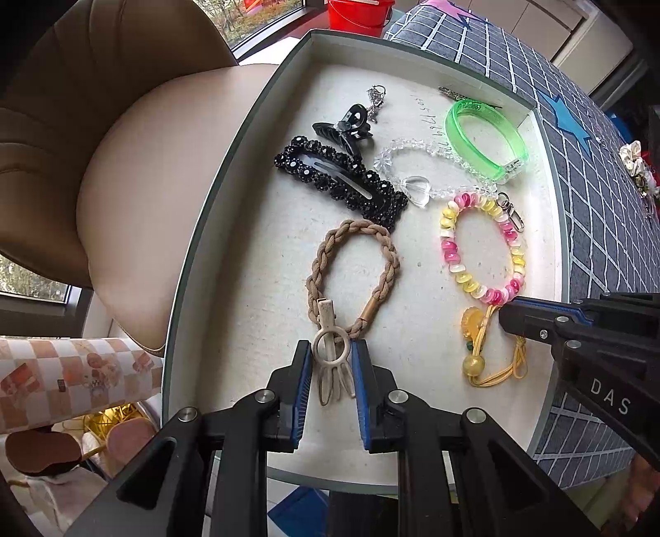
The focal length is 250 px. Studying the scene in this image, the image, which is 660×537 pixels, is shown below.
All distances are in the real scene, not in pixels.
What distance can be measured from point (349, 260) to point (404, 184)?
59mm

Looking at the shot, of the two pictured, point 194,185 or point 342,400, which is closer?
point 342,400

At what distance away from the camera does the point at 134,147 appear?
28.1 centimetres

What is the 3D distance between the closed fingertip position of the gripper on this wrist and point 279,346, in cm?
2.8

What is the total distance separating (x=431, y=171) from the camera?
0.481ft

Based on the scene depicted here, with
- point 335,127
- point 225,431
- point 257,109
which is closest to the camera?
point 225,431

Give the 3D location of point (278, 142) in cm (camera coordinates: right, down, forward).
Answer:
(-3.6, -9.2, 14.6)

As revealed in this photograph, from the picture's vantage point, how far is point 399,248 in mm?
138

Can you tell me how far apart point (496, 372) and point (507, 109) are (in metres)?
0.223

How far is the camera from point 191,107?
0.293 m

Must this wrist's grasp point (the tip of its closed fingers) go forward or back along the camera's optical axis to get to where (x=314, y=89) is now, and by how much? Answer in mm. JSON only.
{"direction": "forward", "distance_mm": 25}

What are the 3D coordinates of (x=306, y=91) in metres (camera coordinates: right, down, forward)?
(-0.021, -0.147, 0.155)

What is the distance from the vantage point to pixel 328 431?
125 mm

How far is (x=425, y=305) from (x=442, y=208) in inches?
2.41

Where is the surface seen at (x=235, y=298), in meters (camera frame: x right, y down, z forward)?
(-0.054, 0.008, 0.133)

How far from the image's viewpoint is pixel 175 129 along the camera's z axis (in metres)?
0.285

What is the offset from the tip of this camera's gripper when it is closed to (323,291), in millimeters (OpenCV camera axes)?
(-5, -30, 3)

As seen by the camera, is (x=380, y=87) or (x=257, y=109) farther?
(x=380, y=87)

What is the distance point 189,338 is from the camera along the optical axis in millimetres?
111

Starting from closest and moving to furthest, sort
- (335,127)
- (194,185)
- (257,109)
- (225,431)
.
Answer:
1. (225,431)
2. (257,109)
3. (335,127)
4. (194,185)

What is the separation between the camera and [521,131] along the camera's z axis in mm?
159

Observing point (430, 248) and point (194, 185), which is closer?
point (430, 248)

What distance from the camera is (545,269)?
132mm

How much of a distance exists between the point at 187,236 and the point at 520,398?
35.3 cm

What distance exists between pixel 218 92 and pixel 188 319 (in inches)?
15.61

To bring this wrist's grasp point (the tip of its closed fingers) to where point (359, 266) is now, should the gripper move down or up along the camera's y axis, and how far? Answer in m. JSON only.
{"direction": "up", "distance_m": 0.044}

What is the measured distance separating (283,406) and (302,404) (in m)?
0.011
